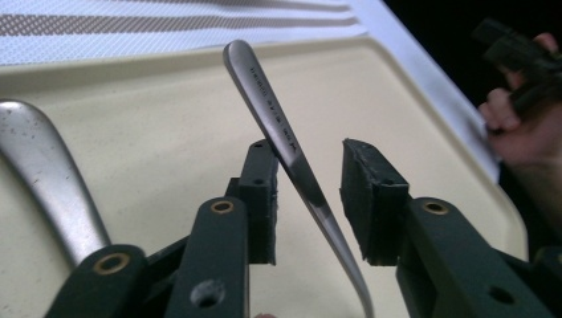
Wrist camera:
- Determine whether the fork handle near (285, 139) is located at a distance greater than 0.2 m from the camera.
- No.
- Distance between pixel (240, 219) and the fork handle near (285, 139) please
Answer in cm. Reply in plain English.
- The vector from pixel (240, 219) to the fork handle near (285, 139) has a length of 3.3 cm.
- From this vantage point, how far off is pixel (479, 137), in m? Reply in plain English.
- Pixel (479, 137) is at a depth of 0.426 m.
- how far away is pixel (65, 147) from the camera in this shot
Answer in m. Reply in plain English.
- The camera sees pixel (65, 147) at a depth of 0.097 m.
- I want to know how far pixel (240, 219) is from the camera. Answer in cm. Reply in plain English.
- Seen from the camera, pixel (240, 219) lies at a depth of 6.6 cm.
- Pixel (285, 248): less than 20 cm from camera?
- Yes.
